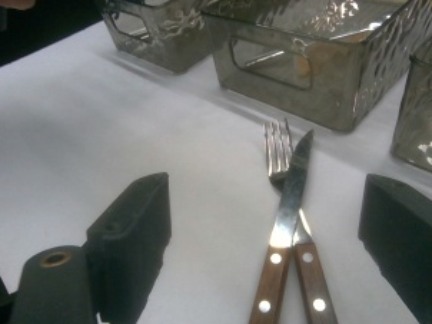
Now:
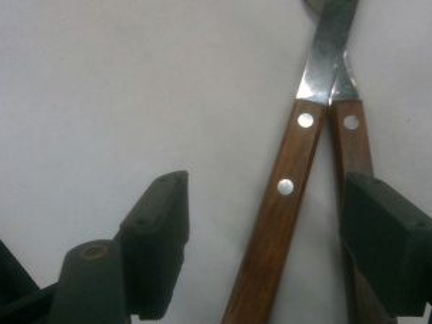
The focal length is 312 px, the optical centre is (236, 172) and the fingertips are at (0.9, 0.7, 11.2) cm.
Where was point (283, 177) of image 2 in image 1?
[262, 299]
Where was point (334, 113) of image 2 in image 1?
[296, 253]
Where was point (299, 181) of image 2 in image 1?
[274, 301]
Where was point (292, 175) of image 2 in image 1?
[269, 297]
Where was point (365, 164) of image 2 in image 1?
[321, 285]
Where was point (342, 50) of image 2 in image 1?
[298, 212]
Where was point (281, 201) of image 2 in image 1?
[261, 317]
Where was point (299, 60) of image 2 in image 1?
[271, 221]
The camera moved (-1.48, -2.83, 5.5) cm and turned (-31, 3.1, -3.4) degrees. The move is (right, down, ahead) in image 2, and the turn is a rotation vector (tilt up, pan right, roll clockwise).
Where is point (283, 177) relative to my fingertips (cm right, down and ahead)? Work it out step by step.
In image 1: (262, 299)
Lens distortion: small
Without the rotation = (262, 299) rotated by (31, -3.1, 3.4) degrees = (241, 124)
Shift in y = 124 - 177 = -53 px
Pixels from centre = 124 - 172 = -48 px
Depth = (focal length · move down - pixels from centre · move ahead) / shift = (312 · (-2.83) - (-48) · 5.5) / (-53) = (-882.96 - (-264)) / (-53) = -618.96 / (-53) = 11.7 cm
Right of the camera = (x - centre x) · depth / focal length = (283 - 236) · 11.7 / 312 = 1.8 cm
Down from the camera = (y - centre y) · depth / focal length = (177 - 172) · 11.7 / 312 = 0.2 cm
Offset = (right, down, depth) - fingertips = (1.8, 0.2, 11.7) - (0.9, 0.7, 11.2) = (0.9, -0.5, 0.5) cm
If I closed now, would that point be between the fingertips? maybe
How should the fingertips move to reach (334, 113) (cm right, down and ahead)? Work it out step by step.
In image 1: (296, 253)
Lens distortion: small
Without the rotation = (296, 253) rotated by (31, -3.1, 3.4) degrees = (279, 83)
Shift in x = 279 - 334 = -55 px
Pixels from centre = 279 - 236 = 43 px
Depth = (focal length · move right - pixels from centre · move ahead) / shift = (312 · (-1.48) - 43 · 5.5) / (-55) = (-461.76 - 236.5) / (-55) = -698.26 / (-55) = 12.7 cm
Right of the camera = (x - centre x) · depth / focal length = (334 - 236) · 12.7 / 312 = 4.0 cm
Down from the camera = (y - centre y) · depth / focal length = (113 - 172) · 12.7 / 312 = -2.4 cm
Offset = (right, down, depth) - fingertips = (4.0, -2.4, 12.7) - (0.9, 0.7, 11.2) = (3.1, -3.1, 1.5) cm
If I closed now, would that point be between the fingertips? no
